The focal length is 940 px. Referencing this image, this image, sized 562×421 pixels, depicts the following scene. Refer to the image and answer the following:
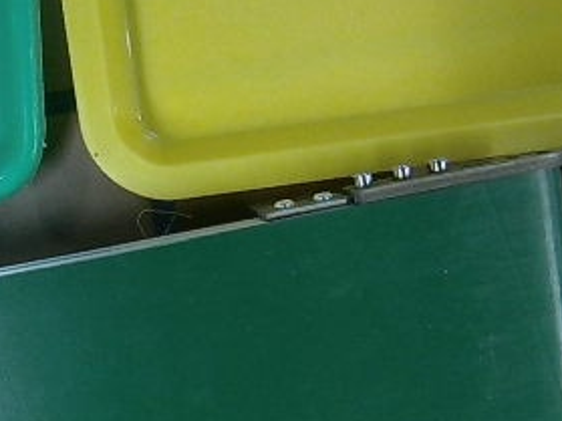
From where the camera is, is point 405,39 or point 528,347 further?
point 405,39

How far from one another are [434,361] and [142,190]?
136mm

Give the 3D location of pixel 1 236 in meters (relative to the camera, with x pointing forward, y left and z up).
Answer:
(0.414, 0.126, -0.011)

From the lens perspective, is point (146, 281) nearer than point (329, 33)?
Yes

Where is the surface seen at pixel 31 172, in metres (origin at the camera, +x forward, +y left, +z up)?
(0.388, 0.104, 0.017)

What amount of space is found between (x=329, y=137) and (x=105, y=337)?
0.416ft

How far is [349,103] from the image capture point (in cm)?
42.6

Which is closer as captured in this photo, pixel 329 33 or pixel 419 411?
pixel 419 411

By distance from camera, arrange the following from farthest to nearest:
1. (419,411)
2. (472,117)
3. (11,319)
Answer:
(472,117) → (419,411) → (11,319)

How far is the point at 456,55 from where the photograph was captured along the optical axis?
43.0 cm

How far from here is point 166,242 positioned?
35.6 centimetres

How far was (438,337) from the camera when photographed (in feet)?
1.219

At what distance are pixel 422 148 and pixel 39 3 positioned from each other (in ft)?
0.555

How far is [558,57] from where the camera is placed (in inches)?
17.14

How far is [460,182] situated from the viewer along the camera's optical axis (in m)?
0.367

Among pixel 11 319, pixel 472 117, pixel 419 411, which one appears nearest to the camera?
pixel 11 319

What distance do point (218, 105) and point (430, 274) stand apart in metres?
0.120

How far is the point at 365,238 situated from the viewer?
0.365 meters

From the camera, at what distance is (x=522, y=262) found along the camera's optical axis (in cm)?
37.4

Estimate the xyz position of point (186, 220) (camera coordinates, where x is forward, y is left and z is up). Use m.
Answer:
(0.423, 0.042, -0.004)

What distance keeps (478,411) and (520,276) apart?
55mm

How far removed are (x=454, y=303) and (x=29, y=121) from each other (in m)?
0.186

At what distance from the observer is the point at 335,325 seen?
0.366 meters
